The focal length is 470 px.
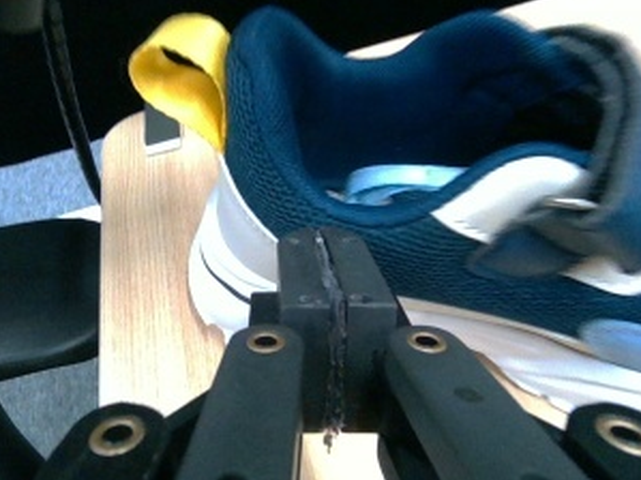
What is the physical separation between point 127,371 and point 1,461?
0.842ft

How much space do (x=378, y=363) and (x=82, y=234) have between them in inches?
8.50

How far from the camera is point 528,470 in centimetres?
4.8

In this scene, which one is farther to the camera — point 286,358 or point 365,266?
point 365,266

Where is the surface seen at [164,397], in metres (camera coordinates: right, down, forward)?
(-0.057, 0.057, 0.165)

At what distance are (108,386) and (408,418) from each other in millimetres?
145

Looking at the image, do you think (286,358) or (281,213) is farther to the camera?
(281,213)

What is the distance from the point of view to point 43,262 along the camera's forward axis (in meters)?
0.23

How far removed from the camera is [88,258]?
23.1 centimetres

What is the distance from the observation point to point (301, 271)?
8.5cm

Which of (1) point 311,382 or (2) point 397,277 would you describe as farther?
(2) point 397,277

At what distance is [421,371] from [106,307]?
16.6 centimetres

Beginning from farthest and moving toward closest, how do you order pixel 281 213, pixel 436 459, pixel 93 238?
pixel 93 238, pixel 281 213, pixel 436 459

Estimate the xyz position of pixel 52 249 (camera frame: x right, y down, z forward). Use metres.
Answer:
(-0.142, 0.005, 0.234)

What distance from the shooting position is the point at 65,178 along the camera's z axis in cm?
118.6

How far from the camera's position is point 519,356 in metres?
0.15

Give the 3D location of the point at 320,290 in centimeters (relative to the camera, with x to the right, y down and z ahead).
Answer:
(0.0, 0.8, 7.9)

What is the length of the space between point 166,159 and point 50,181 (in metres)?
1.14

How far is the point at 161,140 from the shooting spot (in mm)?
254

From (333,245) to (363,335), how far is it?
0.081 feet

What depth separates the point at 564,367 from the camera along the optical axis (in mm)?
142

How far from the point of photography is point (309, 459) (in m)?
0.15

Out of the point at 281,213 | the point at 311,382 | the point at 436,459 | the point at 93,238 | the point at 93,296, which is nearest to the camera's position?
the point at 436,459
